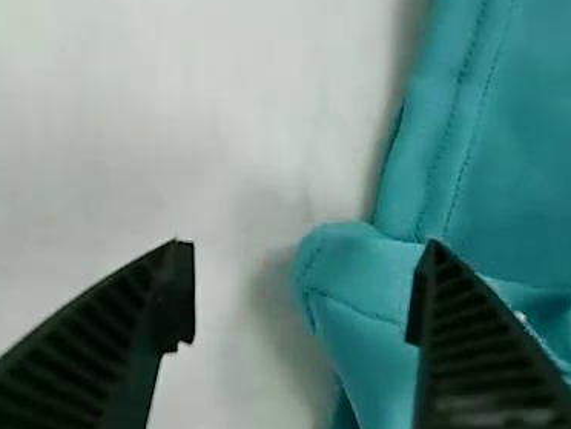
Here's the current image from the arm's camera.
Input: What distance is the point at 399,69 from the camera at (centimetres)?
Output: Along the camera's viewing axis, the point at 399,69 is 19.6 centimetres out.
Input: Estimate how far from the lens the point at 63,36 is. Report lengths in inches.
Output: The camera is separated from the point at 63,36 by 7.8 inches.
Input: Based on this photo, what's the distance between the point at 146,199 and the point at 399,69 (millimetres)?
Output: The segment joining the point at 146,199 and the point at 399,69 has a length of 80 millimetres.
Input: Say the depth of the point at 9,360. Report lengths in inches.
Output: Along the camera's viewing axis, the point at 9,360 is 3.8 inches out.
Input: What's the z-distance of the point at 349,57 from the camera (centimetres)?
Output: In this image, the depth of the point at 349,57 is roughly 19.7 centimetres.
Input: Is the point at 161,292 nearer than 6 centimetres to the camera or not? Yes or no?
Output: no
